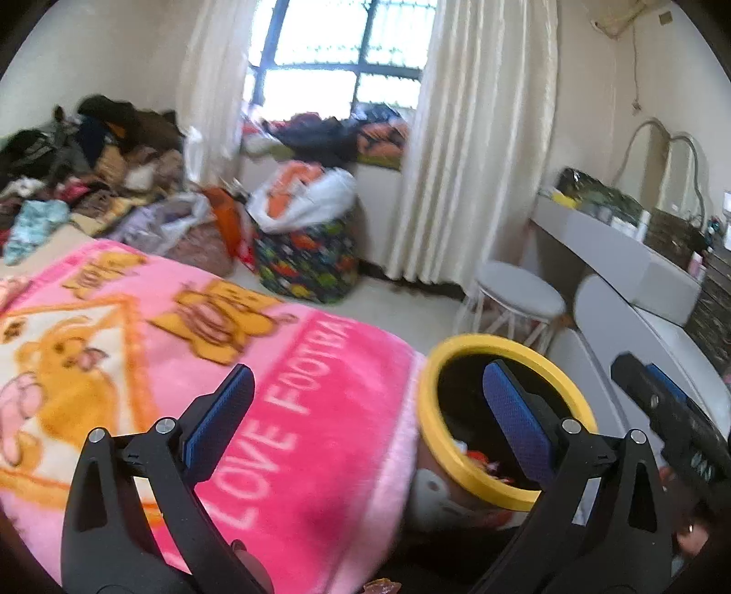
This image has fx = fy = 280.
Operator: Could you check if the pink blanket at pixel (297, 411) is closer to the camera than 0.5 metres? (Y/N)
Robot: Y
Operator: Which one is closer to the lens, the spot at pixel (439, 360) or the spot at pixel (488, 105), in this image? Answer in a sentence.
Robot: Measured from the camera, the closer of the spot at pixel (439, 360) and the spot at pixel (488, 105) is the spot at pixel (439, 360).
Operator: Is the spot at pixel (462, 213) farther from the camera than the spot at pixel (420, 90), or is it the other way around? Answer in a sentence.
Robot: In terms of distance to the camera, between the spot at pixel (462, 213) and the spot at pixel (420, 90) the larger belongs to the spot at pixel (462, 213).
